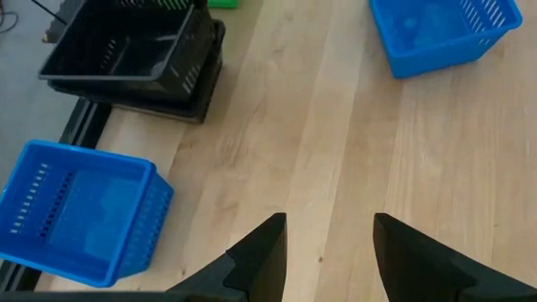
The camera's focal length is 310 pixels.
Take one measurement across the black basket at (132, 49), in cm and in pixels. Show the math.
Physical span ≈ 16.2 cm
Opposite edges: (60, 38), (208, 53)
Span in the image = sqrt((208 - 60)^2 + (53 - 38)^2) = 149 px
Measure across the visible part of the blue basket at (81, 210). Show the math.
Physical span ≈ 15.0 cm
Opposite edges: (5, 188), (158, 235)
Span in the image = sqrt((158 - 5)^2 + (235 - 188)^2) = 160 px
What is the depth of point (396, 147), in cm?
30.4
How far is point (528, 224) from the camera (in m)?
0.261
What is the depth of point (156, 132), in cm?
36.5
